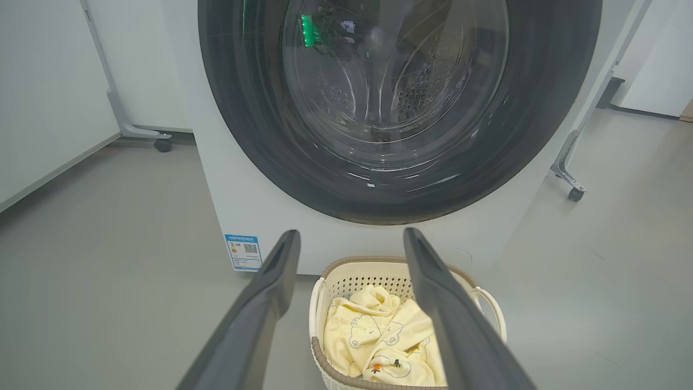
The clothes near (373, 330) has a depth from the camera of 45.2cm.
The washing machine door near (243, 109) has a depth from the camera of 35.0cm.
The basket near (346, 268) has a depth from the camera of 48.7cm.
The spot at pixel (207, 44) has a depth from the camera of 30.9cm.
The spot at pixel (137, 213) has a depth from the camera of 73.5cm.
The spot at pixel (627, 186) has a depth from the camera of 113.4cm.
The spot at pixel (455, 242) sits 52.9cm from the camera.
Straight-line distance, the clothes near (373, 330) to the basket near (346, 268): 11.2cm.
